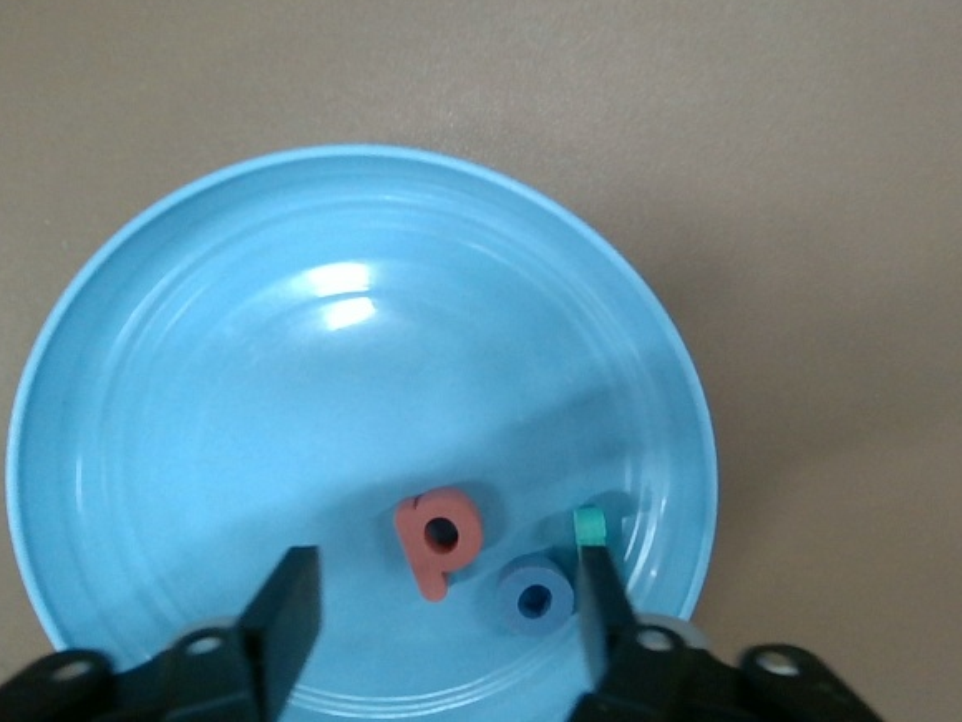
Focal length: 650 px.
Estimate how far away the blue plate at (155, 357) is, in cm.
17.8
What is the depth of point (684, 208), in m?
0.198
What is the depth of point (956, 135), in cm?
19.6
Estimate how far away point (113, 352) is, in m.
0.186
